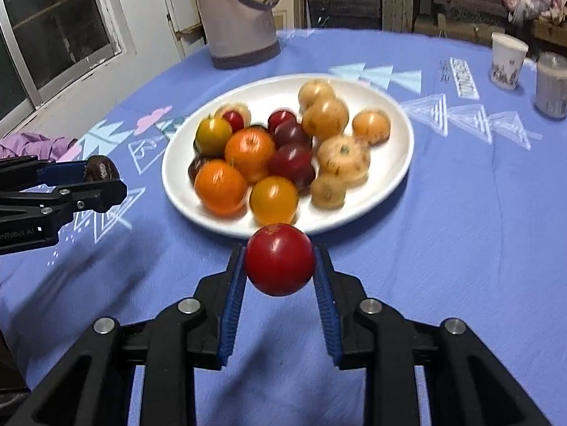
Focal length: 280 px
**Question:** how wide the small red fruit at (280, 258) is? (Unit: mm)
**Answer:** 28 mm, roughly.

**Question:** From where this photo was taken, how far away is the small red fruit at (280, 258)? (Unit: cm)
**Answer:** About 10 cm.

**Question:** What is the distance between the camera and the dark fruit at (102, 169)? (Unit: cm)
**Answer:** Close to 17 cm.

